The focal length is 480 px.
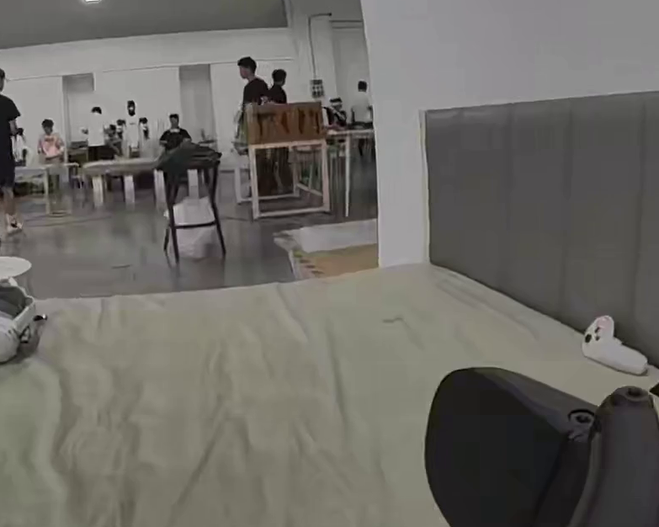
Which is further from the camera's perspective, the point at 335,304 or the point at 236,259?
the point at 236,259

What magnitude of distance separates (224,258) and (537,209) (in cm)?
262.4

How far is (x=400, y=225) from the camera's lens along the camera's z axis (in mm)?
1587

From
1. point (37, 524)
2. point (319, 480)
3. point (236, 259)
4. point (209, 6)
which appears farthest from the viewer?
point (209, 6)

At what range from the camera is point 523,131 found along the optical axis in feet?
2.850

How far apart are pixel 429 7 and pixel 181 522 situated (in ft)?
4.145

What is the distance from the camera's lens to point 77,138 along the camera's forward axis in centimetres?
622.2

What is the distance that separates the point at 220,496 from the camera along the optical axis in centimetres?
46.3

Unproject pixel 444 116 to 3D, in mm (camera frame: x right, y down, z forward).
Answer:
(288, -328, 1109)

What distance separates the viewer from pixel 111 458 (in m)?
0.494

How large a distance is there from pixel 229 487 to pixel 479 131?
834 millimetres

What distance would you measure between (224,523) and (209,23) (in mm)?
7770

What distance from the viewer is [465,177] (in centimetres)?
107.7

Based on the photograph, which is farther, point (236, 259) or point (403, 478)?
point (236, 259)

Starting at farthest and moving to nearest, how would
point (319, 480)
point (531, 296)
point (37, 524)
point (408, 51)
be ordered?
point (408, 51)
point (531, 296)
point (319, 480)
point (37, 524)

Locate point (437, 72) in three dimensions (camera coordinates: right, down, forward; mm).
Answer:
(313, -484, 1225)

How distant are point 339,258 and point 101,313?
222.2 cm

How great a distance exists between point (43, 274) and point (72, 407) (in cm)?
259.3

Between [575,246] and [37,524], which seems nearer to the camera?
[37,524]

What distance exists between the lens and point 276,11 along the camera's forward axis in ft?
23.759

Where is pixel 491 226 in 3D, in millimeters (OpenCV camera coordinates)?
(349, -62, 1017)

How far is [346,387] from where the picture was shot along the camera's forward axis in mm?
688

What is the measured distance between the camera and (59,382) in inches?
24.98
